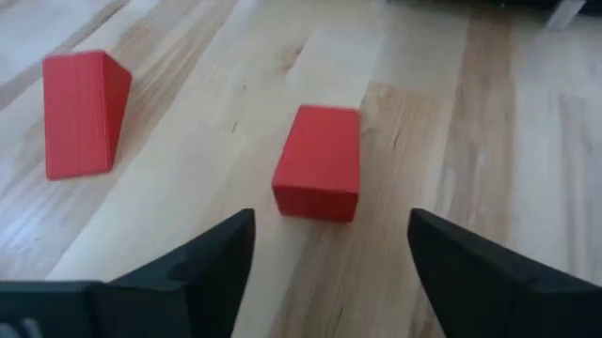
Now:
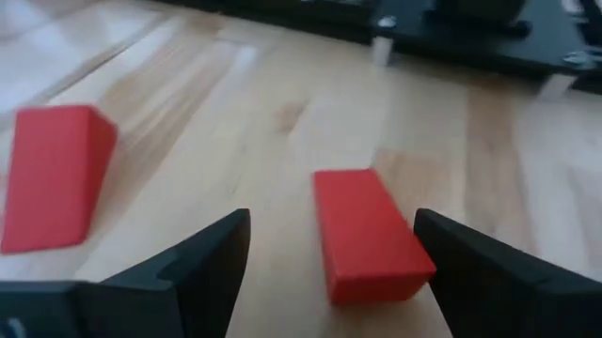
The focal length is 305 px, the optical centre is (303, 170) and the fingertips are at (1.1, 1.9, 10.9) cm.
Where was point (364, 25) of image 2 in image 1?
out of view
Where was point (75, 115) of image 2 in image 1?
[92, 61]
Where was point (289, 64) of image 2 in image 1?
[290, 5]
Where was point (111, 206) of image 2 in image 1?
[130, 143]
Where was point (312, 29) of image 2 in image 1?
out of view
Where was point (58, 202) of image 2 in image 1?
[86, 139]
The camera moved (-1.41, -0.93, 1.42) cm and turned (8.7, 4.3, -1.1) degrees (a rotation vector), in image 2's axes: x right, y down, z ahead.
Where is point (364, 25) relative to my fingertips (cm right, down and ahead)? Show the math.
In image 1: out of view, so can't triangulate
Depth: about 21.9 cm
Right of the camera = (x - centre x) * depth / focal length = (364 - 303) * 21.9 / 305 = 4.4 cm
Down from the camera = (y - centre y) * depth / focal length = (25 - 170) * 21.9 / 305 = -10.4 cm
From the fingertips = (right, down, depth) - fingertips = (4.4, -10.4, 21.9) - (1.1, 1.9, 10.9) = (3.3, -12.3, 11.0) cm
Would the fingertips close on that exact spot? no
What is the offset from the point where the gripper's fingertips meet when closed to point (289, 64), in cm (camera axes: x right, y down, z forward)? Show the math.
In image 1: (290, 5)
Lens distortion: small
With the camera's turn undone = (290, 5) rotated by (-8.7, -4.3, 1.1) degrees = (271, 60)
Parallax in x = 271 - 289 = -18 px
Pixels from centre = 271 - 303 = -32 px
Depth = (focal length * move right - pixels from centre * move ahead) / parallax = (305 * (-1.41) - (-32) * 1.42) / (-18) = (-430.05 - (-45.44)) / (-18) = -384.61 / (-18) = 21.4 cm
Right of the camera = (x - centre x) * depth / focal length = (289 - 303) * 21.4 / 305 = -1.0 cm
Down from the camera = (y - centre y) * depth / focal length = (64 - 170) * 21.4 / 305 = -7.4 cm
From the fingertips = (right, down, depth) - fingertips = (-1.0, -7.4, 21.4) - (1.1, 1.9, 10.9) = (-2.1, -9.3, 10.5) cm
Would the fingertips close on that exact spot? no
